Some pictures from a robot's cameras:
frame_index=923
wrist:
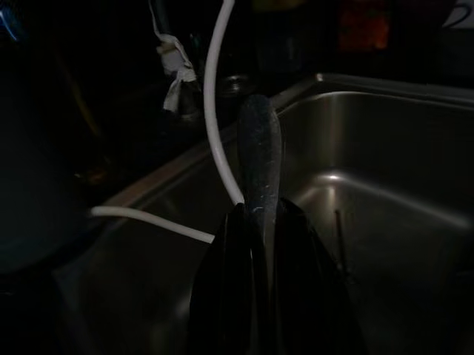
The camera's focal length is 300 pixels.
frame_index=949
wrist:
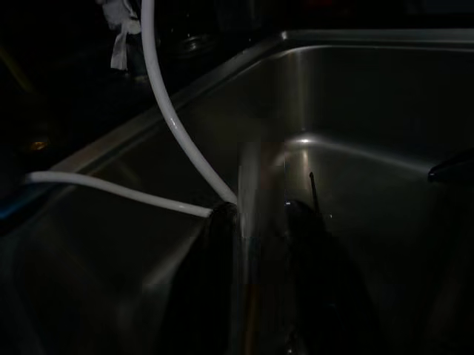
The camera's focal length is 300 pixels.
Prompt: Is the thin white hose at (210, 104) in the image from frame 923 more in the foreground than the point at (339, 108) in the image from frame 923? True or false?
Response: True

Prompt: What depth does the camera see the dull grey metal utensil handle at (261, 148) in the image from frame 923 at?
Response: 10.1 cm

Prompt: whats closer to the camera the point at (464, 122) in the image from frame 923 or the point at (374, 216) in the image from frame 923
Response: The point at (464, 122) in the image from frame 923

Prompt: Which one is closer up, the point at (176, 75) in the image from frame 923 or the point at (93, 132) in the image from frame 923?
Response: The point at (93, 132) in the image from frame 923

